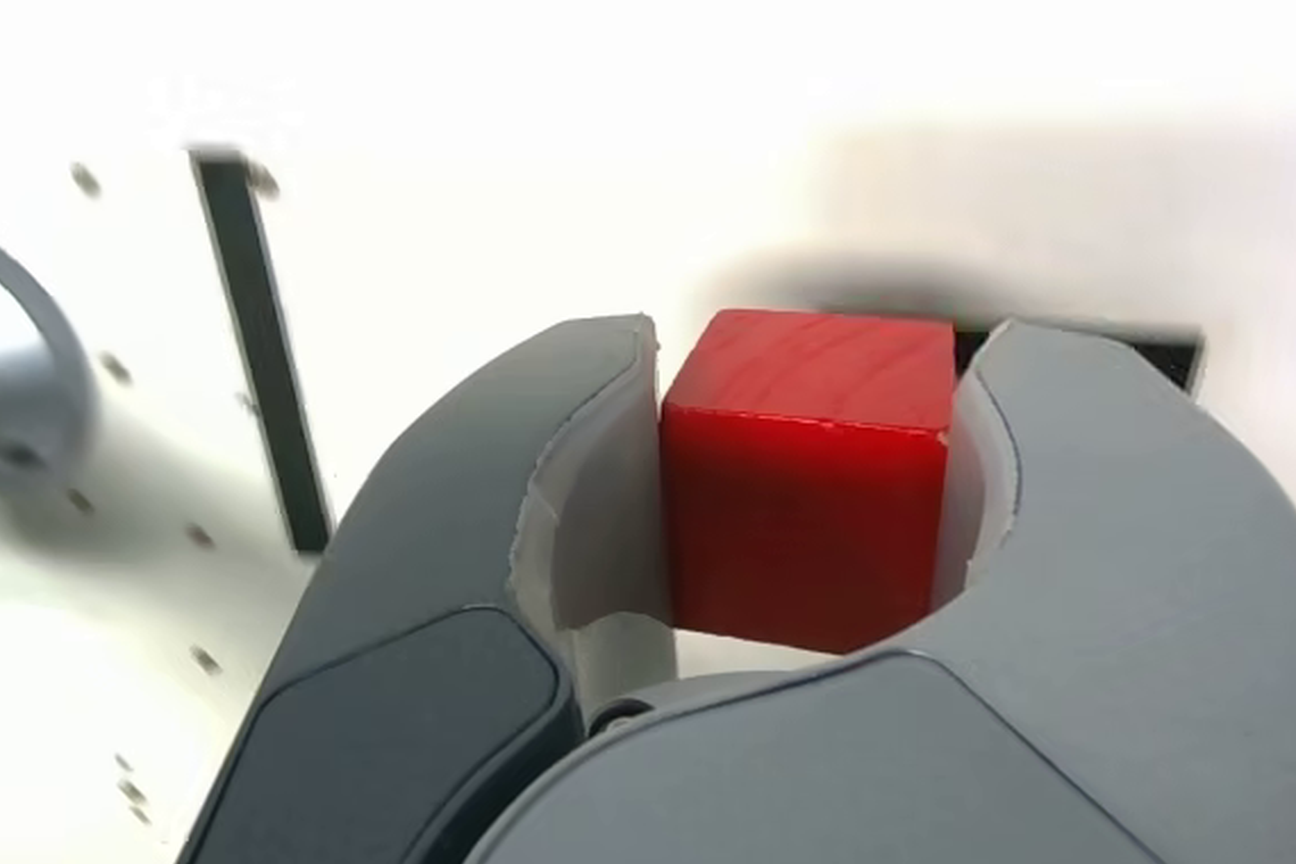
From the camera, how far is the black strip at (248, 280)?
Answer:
28.2 cm
